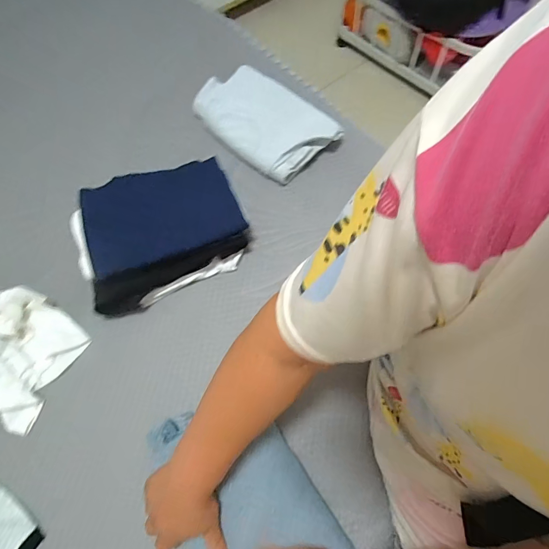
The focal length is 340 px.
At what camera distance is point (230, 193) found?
59.0 centimetres

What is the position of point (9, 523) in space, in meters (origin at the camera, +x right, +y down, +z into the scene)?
(-0.360, 0.339, 0.468)

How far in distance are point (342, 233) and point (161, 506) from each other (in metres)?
0.393

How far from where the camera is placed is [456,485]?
0.371m

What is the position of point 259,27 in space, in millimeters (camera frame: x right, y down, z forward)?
(-75, -1239, 1724)

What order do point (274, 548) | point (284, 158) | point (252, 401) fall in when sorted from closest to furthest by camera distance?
point (252, 401) < point (274, 548) < point (284, 158)

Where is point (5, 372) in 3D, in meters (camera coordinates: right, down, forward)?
(-0.399, 0.146, 0.511)

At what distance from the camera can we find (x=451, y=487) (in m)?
0.378

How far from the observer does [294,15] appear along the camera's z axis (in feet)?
5.441

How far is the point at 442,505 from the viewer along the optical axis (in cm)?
38.5

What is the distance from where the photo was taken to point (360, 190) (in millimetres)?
204

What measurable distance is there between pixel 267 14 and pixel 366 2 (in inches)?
23.32

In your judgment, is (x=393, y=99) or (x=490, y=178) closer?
(x=490, y=178)

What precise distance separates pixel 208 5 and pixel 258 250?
5.059 feet

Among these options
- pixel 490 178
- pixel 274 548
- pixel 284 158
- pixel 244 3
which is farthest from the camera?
pixel 244 3

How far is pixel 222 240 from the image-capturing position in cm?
56.7

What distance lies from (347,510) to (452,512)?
0.464 ft

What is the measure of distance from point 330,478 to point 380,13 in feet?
5.036

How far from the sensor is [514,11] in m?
1.174

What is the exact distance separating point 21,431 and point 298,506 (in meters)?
0.417

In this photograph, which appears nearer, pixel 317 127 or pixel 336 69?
pixel 317 127

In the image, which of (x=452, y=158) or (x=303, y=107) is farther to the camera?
(x=303, y=107)

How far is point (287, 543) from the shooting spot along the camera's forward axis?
412 millimetres
